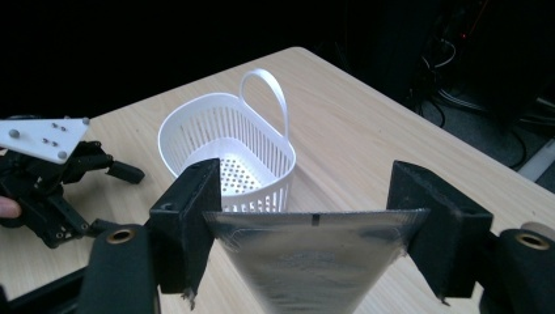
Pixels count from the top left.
(1) Distance from camera to the tube seen at column 308, row 266: does it exceed 4 centimeters? Write 1 for yes and 0 for no.
Solution: 1
(2) Measure how far point column 314, row 177 and the tube seen at column 308, row 266 are from each other. Measure in centimeters.
Solution: The distance is about 32.2 centimeters.
(3) For this image, determine the depth of point column 304, row 80. Measure in centimeters.
Solution: That's 56.1 centimeters.
(4) For the log: distance between point column 458, row 245 and point column 382, row 49, in centimeters?
Solution: Best guess: 150.0 centimeters.
